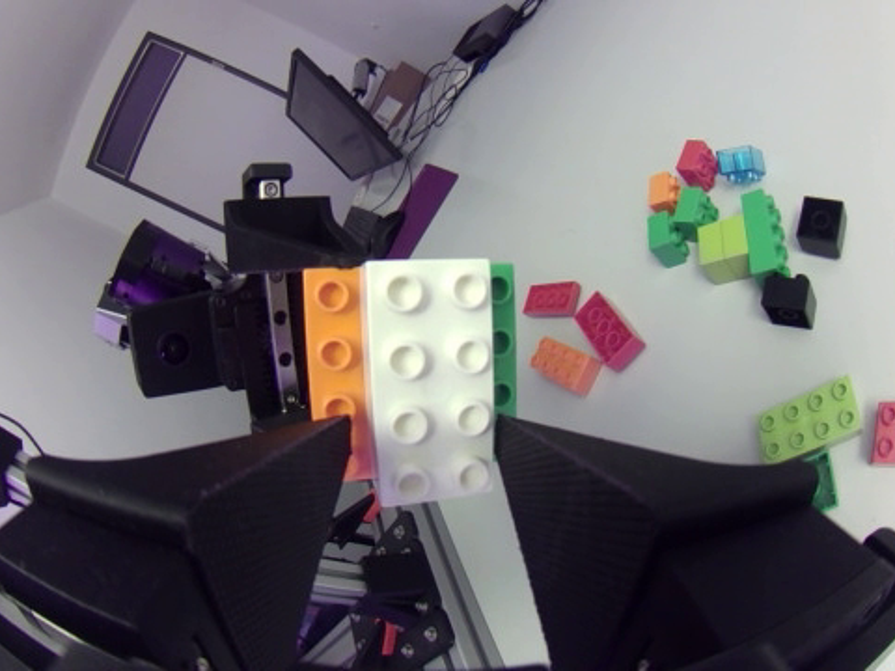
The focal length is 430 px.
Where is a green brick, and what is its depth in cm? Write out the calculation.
Pixel: (506, 371)
Endpoints: (502, 263), (506, 414)
Size in pixels = sqrt((506 - 502)^2 + (414 - 263)^2) = 151 px
True size ≈ 4.4 cm
Depth = focal length * true size / size in pixels = 430 * 4.4 / 151 = 12.5 cm
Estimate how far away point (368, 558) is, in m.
0.326
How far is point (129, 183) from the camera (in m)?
2.257
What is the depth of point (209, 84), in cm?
215.0
